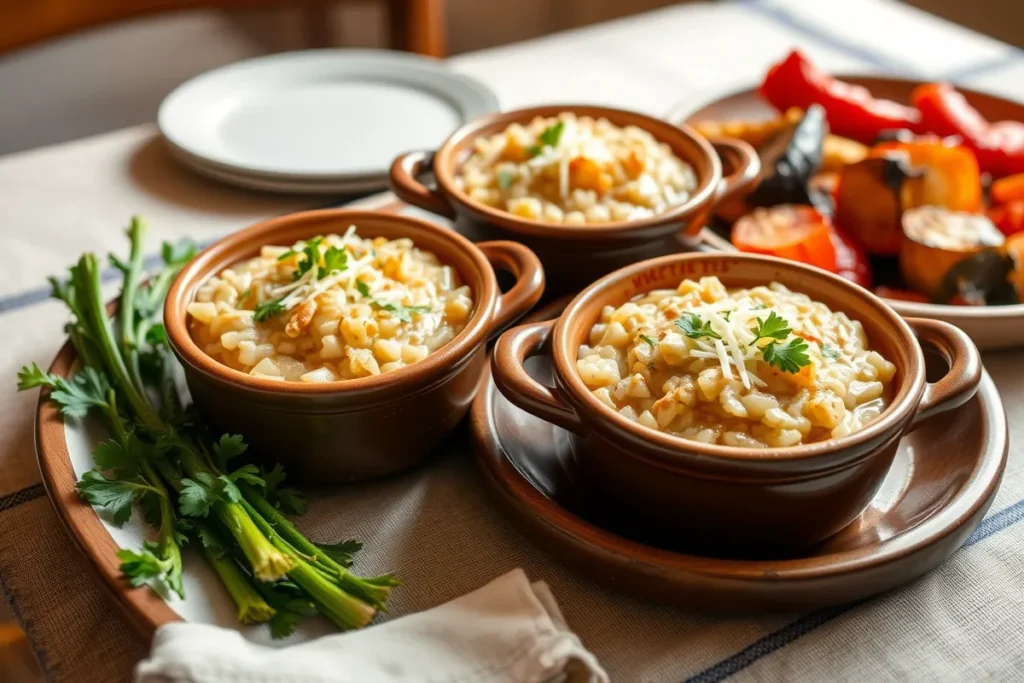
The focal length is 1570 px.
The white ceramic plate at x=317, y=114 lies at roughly 913 millimeters from the camera.
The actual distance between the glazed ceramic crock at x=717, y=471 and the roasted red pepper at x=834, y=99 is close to 365 millimeters.
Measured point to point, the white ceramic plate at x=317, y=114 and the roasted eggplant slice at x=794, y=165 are 288 millimeters apart.
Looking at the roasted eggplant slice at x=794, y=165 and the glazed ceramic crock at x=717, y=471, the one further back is the roasted eggplant slice.
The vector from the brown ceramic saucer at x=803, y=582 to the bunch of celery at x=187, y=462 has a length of 235 millimeters.
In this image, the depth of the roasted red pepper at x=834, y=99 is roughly 859 millimeters.
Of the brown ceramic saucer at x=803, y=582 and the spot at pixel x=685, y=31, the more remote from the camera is the spot at pixel x=685, y=31.
